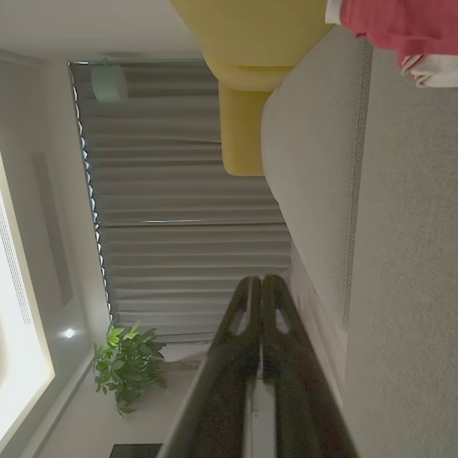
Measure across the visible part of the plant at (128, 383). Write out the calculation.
Actual span: about 71.6 cm
Edges: (127, 333), (130, 412)
Span in pixels = sqrt((130 - 127)^2 + (412 - 333)^2) = 79 px
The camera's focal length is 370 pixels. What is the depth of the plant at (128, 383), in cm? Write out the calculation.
Depth = focal length * actual span / span in pixels = 370 * 71.6 / 79 = 335.3 cm
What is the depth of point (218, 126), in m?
3.53
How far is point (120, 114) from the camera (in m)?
3.47
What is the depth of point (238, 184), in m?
3.73
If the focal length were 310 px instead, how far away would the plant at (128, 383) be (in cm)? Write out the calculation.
Depth = focal length * actual span / span in pixels = 310 * 71.6 / 79 = 281.0 cm
